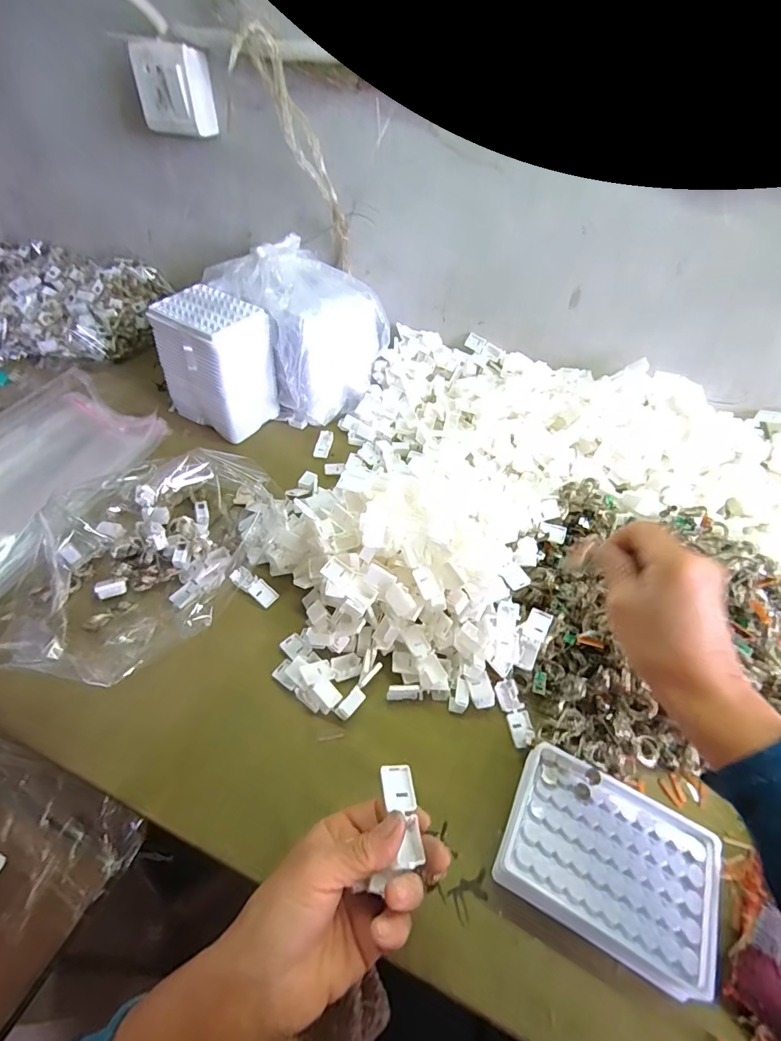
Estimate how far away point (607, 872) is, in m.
0.310
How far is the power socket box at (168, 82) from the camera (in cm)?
59.7
